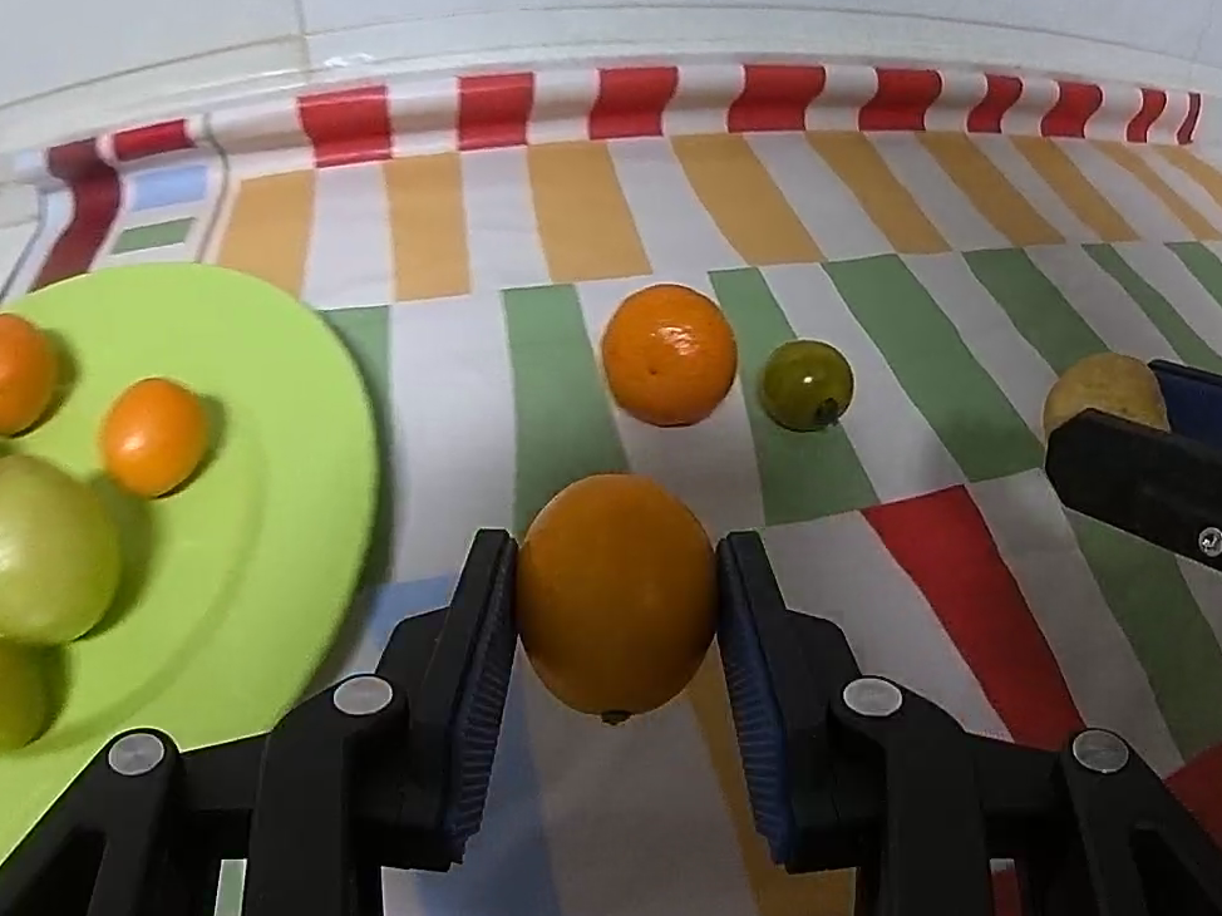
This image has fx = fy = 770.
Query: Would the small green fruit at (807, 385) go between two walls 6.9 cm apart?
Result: yep
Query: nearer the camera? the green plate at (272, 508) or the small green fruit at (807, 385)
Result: the green plate
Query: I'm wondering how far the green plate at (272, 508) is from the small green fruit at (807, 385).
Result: approximately 16 cm
